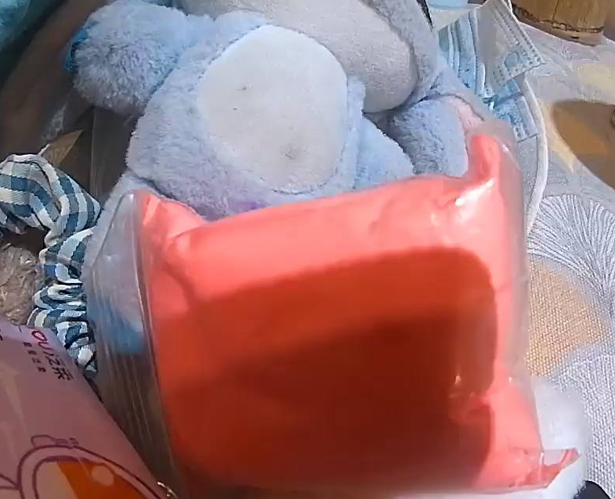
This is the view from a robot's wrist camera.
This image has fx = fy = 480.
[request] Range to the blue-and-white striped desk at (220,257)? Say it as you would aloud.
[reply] Not visible.
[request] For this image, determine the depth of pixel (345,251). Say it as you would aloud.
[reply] Sixty-three millimetres.
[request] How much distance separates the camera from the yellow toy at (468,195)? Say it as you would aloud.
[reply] Yellow toy not visible.
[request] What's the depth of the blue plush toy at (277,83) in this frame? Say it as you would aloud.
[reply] Ninety millimetres.
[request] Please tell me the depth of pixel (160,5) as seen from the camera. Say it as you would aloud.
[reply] Ninety-nine millimetres.
